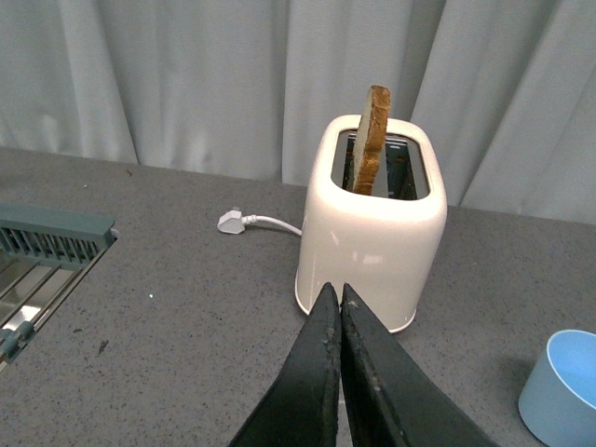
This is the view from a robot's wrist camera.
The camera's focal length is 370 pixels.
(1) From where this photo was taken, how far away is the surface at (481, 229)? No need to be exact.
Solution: 58 centimeters
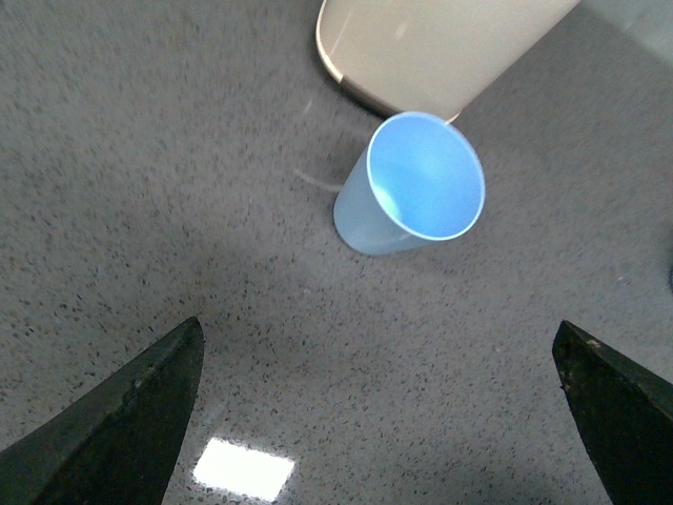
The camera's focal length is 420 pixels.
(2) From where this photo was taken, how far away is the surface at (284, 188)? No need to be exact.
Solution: 29 centimeters
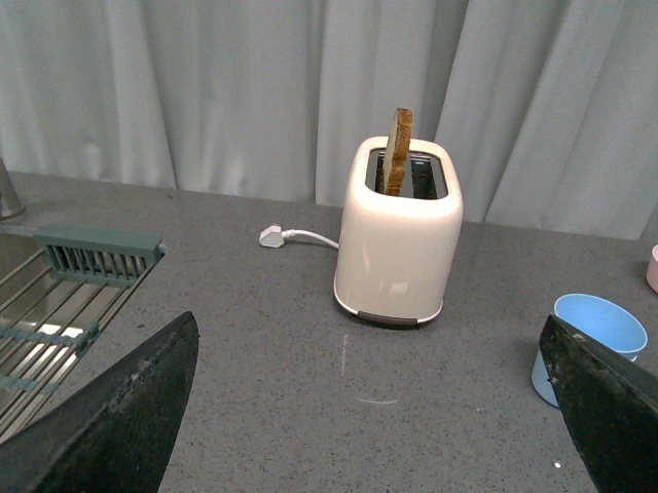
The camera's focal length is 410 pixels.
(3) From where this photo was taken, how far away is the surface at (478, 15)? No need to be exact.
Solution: 54 centimeters
